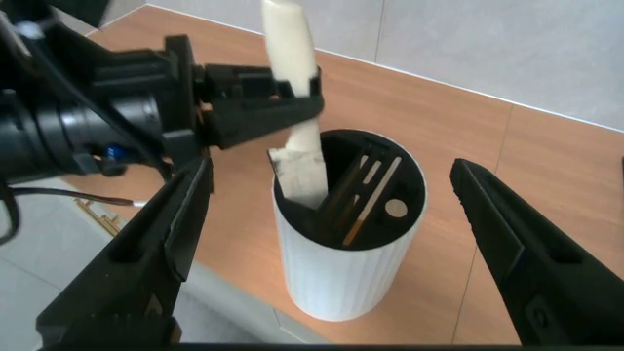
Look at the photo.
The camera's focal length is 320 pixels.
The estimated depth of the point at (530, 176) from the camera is 511 millimetres.
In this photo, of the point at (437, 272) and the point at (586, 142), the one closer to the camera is the point at (437, 272).
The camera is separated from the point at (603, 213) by 461 millimetres.
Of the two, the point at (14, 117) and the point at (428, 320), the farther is the point at (428, 320).
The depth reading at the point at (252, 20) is 809 millimetres.
